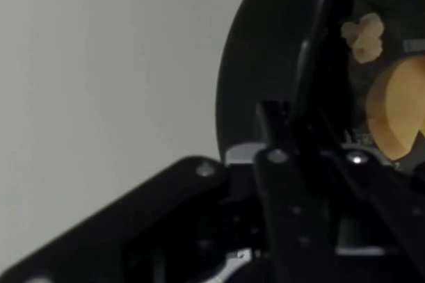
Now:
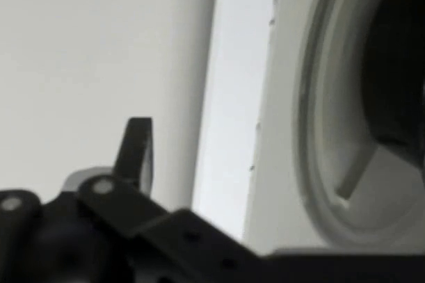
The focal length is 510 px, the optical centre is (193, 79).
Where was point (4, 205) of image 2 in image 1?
on the gripper
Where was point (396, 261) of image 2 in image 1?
on the gripper
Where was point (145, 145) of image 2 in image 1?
on the gripper
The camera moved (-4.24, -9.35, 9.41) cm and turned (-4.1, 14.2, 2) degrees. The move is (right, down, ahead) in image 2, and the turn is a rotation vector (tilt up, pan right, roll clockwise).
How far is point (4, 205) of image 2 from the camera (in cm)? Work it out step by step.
In image 1: it moves with the camera, so can't triangulate
Depth ≈ 10.5 cm
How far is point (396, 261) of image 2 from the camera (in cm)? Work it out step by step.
In image 1: it moves with the camera, so can't triangulate
Depth ≈ 9.4 cm
